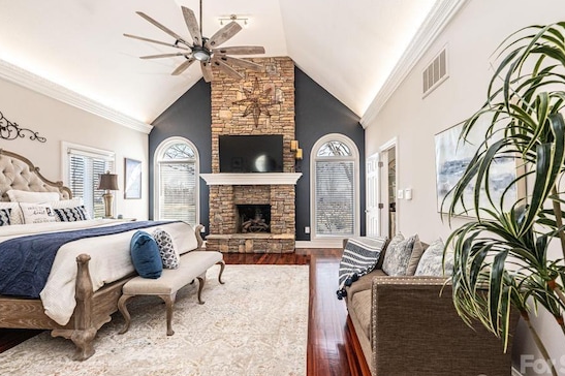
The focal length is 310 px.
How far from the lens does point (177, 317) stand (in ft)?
9.92

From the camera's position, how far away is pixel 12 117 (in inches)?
166

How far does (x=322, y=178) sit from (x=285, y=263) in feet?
7.99

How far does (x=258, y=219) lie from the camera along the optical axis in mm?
7005

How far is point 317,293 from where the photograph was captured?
372 cm

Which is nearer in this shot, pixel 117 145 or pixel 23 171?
pixel 23 171

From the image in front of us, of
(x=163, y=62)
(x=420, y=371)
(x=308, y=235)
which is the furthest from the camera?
(x=308, y=235)

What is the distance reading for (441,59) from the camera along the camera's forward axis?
2.72 meters

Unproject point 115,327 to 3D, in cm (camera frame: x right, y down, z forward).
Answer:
(-147, 124, 281)

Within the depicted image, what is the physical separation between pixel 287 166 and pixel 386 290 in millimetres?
5327

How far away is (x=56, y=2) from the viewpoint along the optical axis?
387 cm

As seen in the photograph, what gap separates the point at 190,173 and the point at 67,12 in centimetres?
383

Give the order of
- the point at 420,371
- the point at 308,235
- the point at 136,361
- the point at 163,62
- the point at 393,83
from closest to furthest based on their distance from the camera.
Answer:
the point at 420,371 < the point at 136,361 < the point at 393,83 < the point at 163,62 < the point at 308,235

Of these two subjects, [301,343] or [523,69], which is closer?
[523,69]

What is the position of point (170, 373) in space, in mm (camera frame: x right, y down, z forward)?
(-735, 1230, 2088)

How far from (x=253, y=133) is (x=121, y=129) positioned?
2.63 metres

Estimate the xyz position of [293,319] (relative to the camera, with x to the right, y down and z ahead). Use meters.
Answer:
(0.11, 1.24, 2.92)

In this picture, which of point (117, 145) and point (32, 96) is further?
point (117, 145)

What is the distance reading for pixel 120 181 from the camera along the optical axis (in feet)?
20.8

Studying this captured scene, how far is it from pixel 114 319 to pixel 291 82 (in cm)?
552

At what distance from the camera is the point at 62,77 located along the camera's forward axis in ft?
16.1

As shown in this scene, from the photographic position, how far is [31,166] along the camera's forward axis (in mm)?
4411

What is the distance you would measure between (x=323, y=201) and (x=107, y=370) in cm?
536
